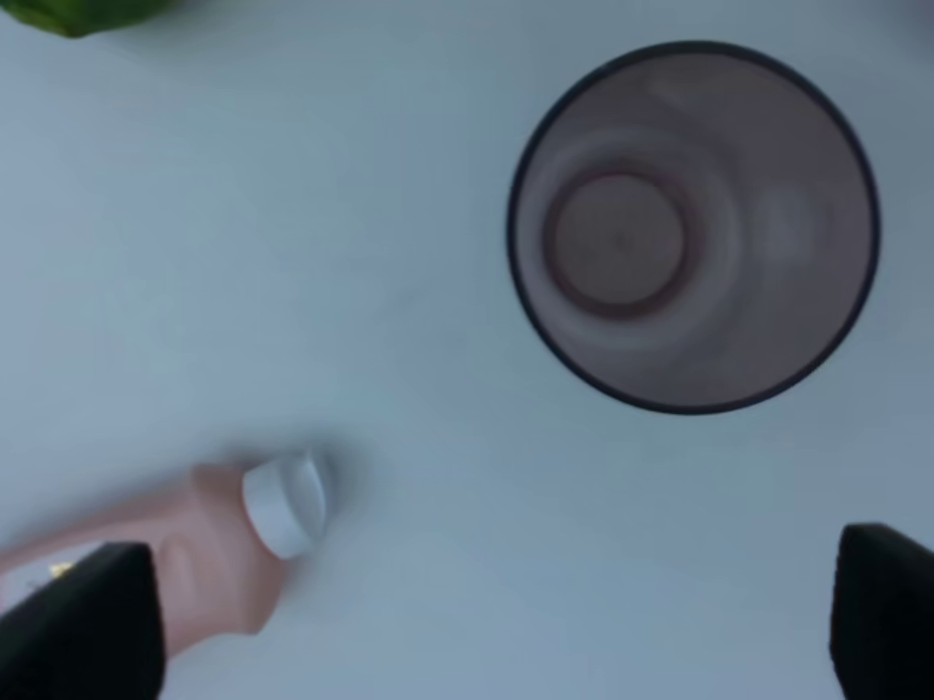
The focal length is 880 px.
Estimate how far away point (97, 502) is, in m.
0.269
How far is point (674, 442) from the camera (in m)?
0.269
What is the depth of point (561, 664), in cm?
27.5
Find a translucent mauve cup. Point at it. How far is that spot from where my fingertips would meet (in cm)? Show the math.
Where the fingertips would meet: pixel (498, 582), depth ≈ 12.0 cm
Translucent mauve cup: pixel (693, 226), depth ≈ 26.4 cm
Forward = object depth − fingertip depth = 26.4 − 12.0 = 14.4 cm
Right of the fingertips ≈ 6.4 cm
Down from the fingertips ≈ -7.0 cm
Total distance = √(forward² + right² + down²) = √(14.4² + 6.4² + (-7.0)²) = 17.2 cm
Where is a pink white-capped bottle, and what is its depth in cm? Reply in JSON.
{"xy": [191, 549], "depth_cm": 24.5}
